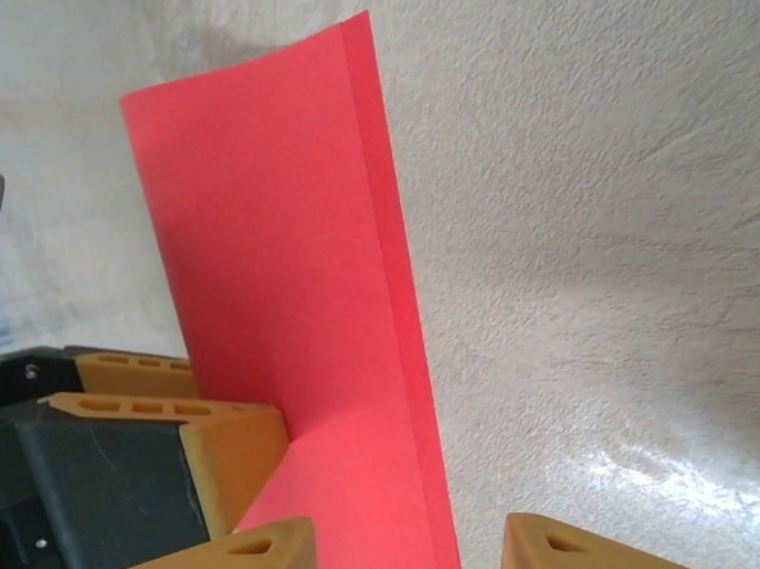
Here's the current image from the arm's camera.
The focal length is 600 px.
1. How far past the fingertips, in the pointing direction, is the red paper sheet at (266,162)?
0.095 metres
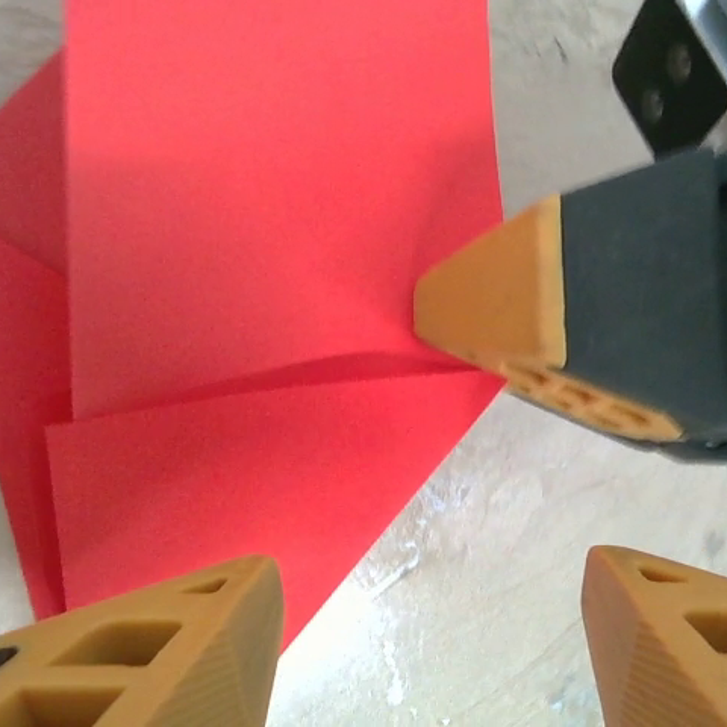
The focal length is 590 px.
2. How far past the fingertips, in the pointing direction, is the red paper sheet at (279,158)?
0.069 metres
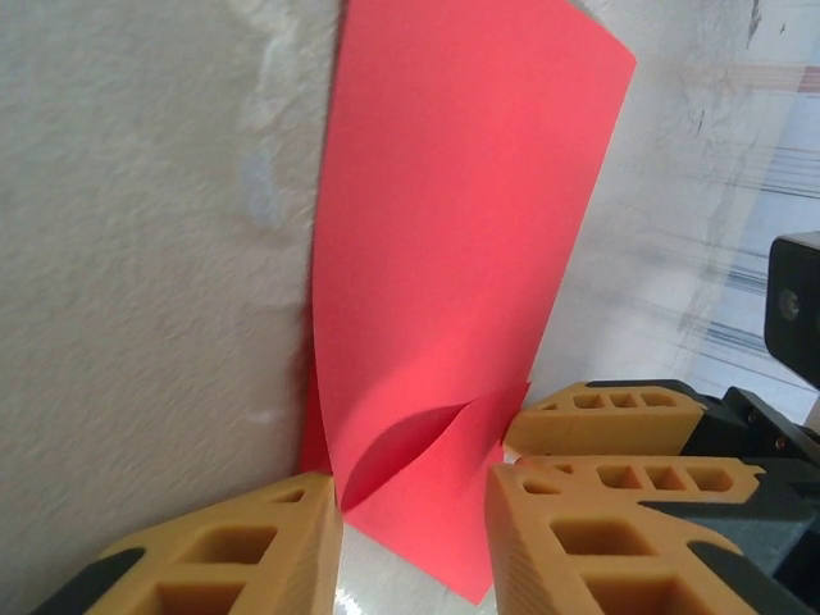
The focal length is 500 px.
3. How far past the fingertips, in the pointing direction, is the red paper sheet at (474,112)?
0.038 metres
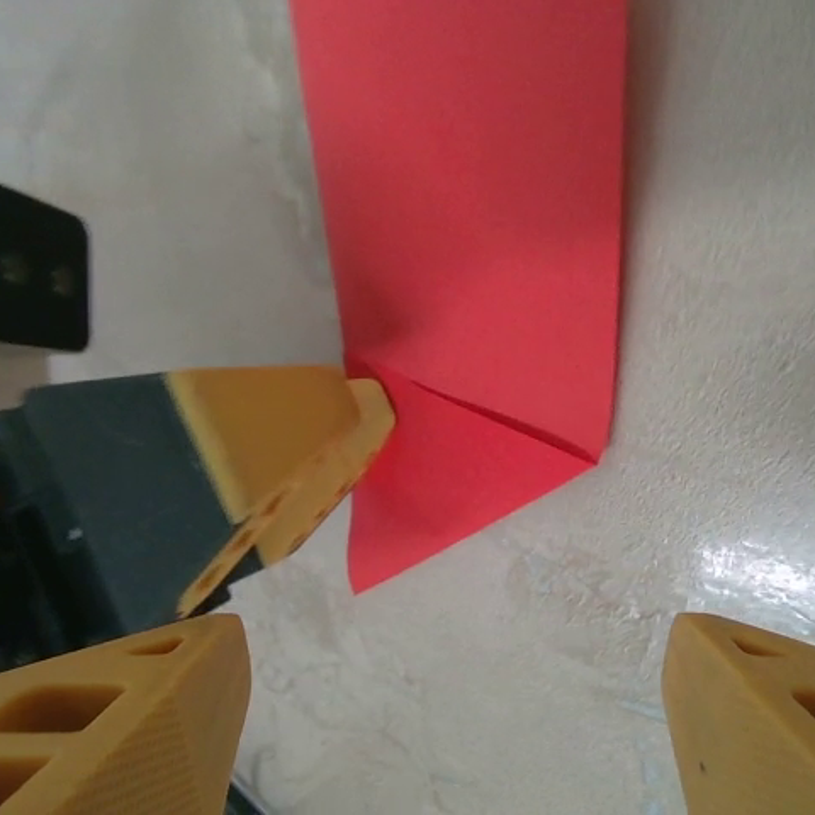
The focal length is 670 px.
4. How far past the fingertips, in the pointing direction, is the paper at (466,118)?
0.088 metres
